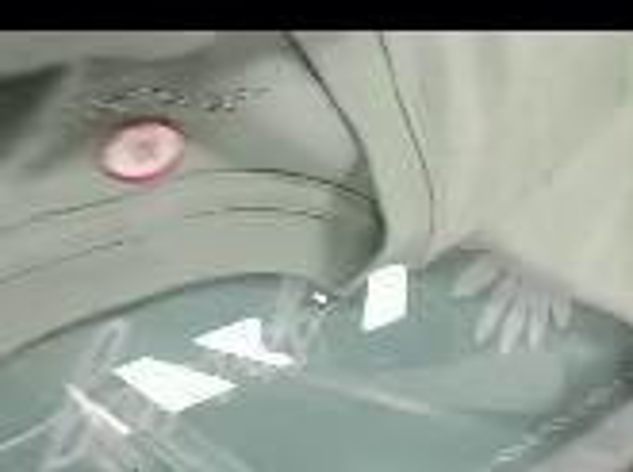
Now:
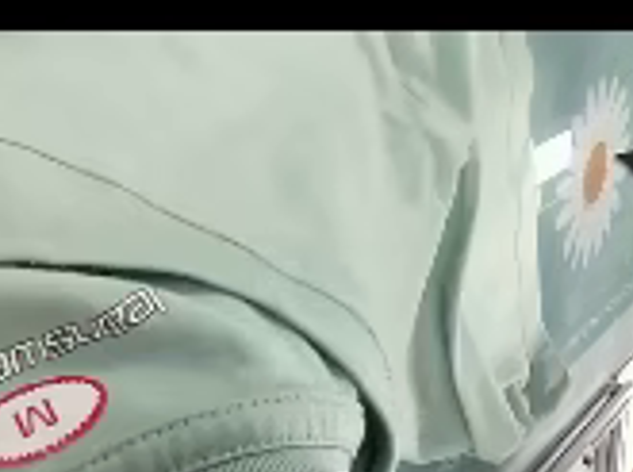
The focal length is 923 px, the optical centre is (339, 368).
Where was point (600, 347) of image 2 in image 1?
out of view
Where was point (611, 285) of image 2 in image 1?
out of view
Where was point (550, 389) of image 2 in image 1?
out of view
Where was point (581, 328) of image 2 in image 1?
out of view
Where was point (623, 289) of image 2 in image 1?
out of view
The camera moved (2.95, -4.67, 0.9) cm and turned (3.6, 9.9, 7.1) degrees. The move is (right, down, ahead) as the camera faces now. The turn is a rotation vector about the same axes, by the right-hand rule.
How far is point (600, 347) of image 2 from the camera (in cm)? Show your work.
Match in image 1: out of view, so can't triangulate
Depth ≈ 65.5 cm
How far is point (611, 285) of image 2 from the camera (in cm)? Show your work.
Match in image 1: out of view, so can't triangulate
Depth ≈ 64.6 cm
